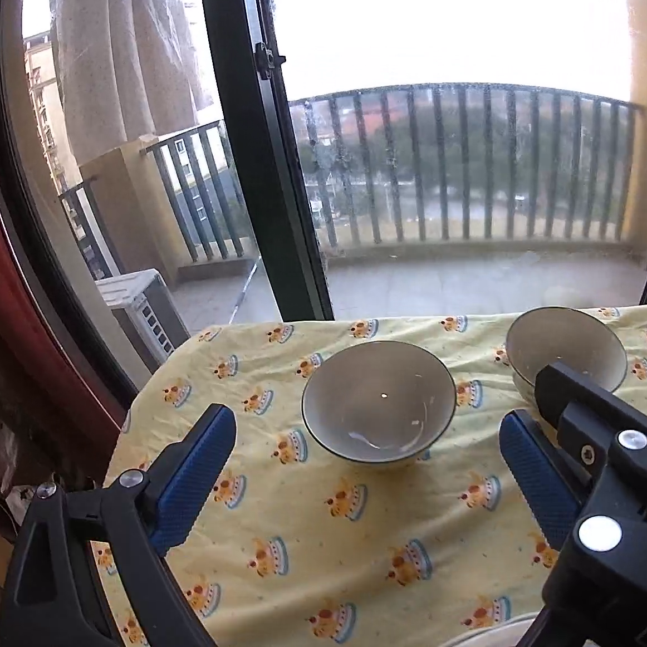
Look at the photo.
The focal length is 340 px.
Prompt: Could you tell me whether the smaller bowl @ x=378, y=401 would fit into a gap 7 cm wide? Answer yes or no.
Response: no

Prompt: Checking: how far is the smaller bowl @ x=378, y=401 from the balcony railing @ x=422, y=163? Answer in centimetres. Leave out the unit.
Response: 37.8

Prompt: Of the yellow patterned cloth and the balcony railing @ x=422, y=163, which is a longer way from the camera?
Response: balcony railing

